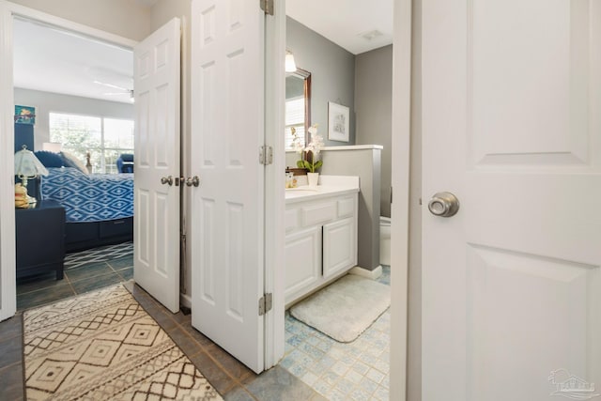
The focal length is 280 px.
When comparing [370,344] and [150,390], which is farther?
[370,344]

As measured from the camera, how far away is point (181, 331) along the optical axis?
180 cm

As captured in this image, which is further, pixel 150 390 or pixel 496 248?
pixel 150 390

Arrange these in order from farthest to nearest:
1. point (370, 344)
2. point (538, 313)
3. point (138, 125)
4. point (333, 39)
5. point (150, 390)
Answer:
point (333, 39)
point (138, 125)
point (370, 344)
point (150, 390)
point (538, 313)

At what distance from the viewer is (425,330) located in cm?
83

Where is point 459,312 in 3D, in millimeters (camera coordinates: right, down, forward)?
(426, 299, 757)

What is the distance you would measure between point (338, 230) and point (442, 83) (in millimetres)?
1767

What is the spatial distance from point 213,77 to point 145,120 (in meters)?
1.04

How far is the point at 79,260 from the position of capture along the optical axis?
10.3ft

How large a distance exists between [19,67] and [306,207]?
582 centimetres

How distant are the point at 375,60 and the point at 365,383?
3.56 meters

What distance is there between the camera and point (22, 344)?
1655 mm

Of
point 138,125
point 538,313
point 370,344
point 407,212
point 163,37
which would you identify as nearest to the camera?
point 538,313

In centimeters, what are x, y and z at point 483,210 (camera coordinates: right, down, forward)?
(46, 3, 71)

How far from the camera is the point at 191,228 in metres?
1.97

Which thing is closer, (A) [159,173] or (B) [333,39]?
(A) [159,173]

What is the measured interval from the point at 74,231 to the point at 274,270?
126 inches

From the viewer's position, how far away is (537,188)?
2.06 feet

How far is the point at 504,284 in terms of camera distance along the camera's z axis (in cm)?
69

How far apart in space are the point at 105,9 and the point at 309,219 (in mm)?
2286

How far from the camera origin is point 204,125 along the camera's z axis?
1.67 meters

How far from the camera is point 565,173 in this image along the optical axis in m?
0.59

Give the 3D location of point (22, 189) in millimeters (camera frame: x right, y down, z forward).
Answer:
(-2405, -97, 2441)
